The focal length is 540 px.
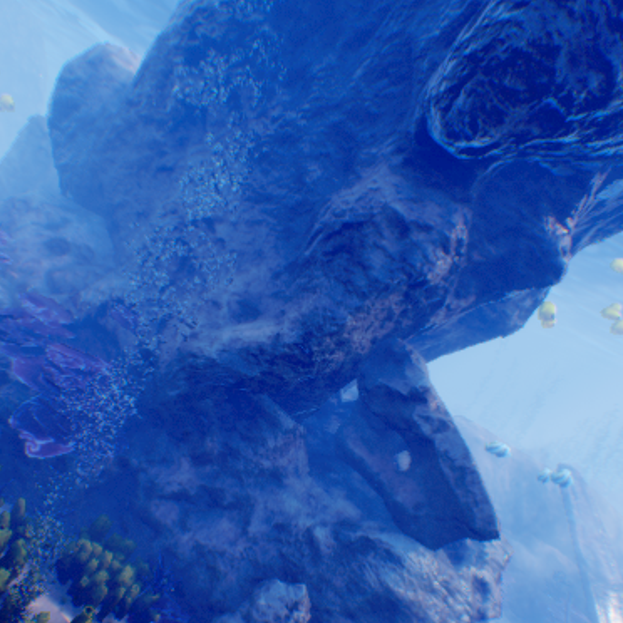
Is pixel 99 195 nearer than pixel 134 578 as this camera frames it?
No

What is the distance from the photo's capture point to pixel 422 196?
314 inches

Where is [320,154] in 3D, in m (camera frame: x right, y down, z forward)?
(0.14, -2.45, 9.25)

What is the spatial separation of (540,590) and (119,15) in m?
31.9

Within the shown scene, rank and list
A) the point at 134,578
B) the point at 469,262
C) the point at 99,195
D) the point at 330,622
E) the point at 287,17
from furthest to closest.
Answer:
1. the point at 99,195
2. the point at 287,17
3. the point at 469,262
4. the point at 330,622
5. the point at 134,578

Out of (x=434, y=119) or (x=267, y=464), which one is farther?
(x=267, y=464)

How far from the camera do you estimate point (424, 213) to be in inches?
311

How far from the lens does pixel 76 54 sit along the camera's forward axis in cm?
4808

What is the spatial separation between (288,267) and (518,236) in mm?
3554

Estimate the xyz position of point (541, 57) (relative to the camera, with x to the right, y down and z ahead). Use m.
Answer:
(2.36, -2.52, 6.05)

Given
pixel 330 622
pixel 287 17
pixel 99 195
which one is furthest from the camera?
pixel 99 195

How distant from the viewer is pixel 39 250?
11874 mm

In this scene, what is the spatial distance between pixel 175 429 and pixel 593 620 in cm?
1441

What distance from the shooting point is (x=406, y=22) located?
27.6ft

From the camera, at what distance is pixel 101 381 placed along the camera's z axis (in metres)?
8.14

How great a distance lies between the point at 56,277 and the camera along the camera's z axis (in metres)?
11.5

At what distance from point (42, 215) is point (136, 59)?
15.5 feet

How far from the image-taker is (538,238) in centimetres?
844

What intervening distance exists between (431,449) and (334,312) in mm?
2548

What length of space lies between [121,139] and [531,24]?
9.00 metres

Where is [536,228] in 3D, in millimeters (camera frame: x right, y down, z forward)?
(3374, -1167, 8417)

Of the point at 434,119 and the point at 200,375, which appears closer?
the point at 434,119

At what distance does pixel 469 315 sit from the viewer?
11113 millimetres
